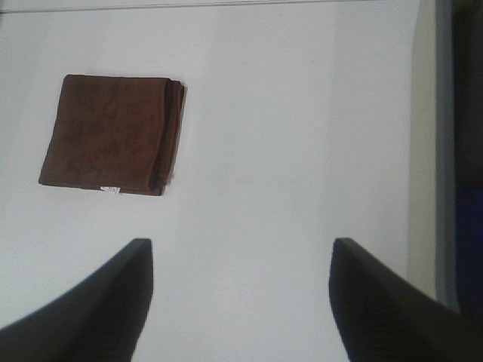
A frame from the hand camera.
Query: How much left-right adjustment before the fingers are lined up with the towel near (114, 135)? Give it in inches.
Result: left by 6.1 in
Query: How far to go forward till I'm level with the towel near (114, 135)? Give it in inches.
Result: approx. 14.4 in
